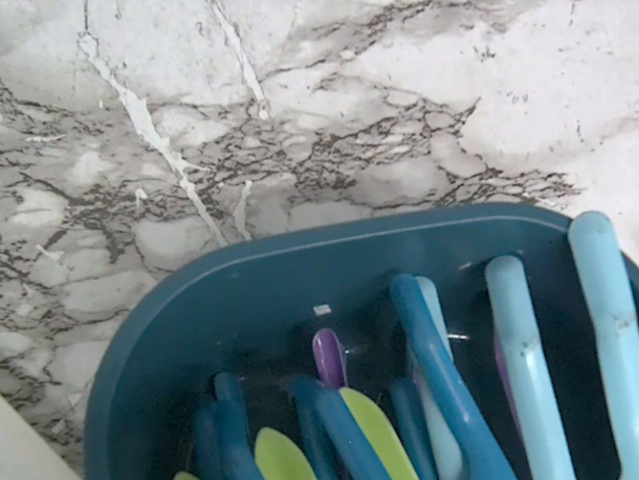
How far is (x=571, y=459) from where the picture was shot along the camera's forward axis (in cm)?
18.2

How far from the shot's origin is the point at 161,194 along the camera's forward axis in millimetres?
248

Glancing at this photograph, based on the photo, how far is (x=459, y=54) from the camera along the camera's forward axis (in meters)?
0.294

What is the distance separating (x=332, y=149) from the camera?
26.5cm

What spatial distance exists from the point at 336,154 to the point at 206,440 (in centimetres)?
12.5

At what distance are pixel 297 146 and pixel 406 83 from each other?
0.185 ft

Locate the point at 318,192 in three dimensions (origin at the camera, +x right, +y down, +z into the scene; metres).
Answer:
(0.000, -0.016, 0.256)

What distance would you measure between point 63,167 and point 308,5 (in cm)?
12.3

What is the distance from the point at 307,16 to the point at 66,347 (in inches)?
6.48

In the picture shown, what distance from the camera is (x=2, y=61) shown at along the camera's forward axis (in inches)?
10.42

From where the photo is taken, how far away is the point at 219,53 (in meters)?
0.279

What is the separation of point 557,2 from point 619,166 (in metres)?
0.082

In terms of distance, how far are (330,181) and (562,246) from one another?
10.1 centimetres

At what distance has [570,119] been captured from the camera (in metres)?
0.286

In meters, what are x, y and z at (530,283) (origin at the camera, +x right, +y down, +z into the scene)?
(0.064, 0.013, 0.194)

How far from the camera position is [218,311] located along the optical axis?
0.177 m

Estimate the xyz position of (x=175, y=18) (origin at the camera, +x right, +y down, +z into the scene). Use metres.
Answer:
(-0.059, -0.083, 0.284)

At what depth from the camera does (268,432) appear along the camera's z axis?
0.176m
